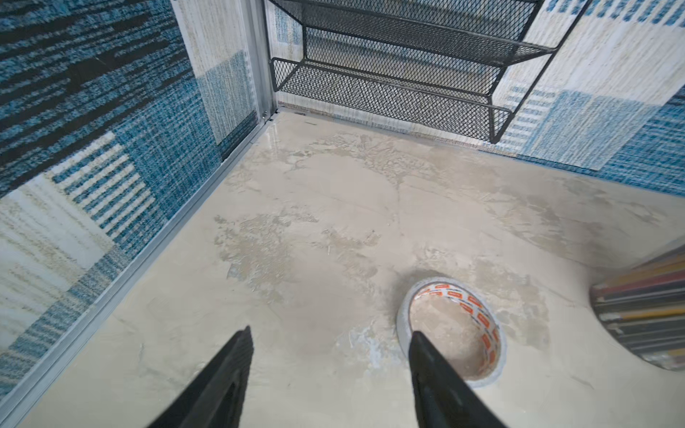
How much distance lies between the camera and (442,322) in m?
0.25

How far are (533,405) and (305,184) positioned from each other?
0.32 metres

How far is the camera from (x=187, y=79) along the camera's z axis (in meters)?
0.32

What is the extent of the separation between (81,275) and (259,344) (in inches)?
8.68

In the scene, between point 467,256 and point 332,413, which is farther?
point 467,256

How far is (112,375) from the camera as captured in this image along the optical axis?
0.20m

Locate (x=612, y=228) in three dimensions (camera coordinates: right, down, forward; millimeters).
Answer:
(367, 18, 355)

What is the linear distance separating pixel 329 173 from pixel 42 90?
0.30 meters

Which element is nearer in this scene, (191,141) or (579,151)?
(191,141)

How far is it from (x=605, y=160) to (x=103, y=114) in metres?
0.73

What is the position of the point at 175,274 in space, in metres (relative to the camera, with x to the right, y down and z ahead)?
(-0.184, 0.062, 0.258)

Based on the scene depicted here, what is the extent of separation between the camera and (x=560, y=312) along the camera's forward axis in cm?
27.4

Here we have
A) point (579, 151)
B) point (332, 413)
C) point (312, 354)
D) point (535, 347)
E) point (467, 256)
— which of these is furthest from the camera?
point (579, 151)

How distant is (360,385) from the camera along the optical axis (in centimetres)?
21.6

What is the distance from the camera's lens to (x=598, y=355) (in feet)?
0.82

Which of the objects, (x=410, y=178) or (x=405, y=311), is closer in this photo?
(x=405, y=311)

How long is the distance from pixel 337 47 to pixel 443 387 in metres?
0.46

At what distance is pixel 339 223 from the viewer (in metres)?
0.32

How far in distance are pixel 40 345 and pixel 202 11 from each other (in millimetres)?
413

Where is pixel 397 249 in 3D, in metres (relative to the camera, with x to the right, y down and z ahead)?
(0.067, 0.040, 0.303)

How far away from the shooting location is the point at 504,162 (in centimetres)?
43.1

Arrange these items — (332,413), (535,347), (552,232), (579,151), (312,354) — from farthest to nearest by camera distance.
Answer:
1. (579,151)
2. (552,232)
3. (535,347)
4. (312,354)
5. (332,413)

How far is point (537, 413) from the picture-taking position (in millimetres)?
218
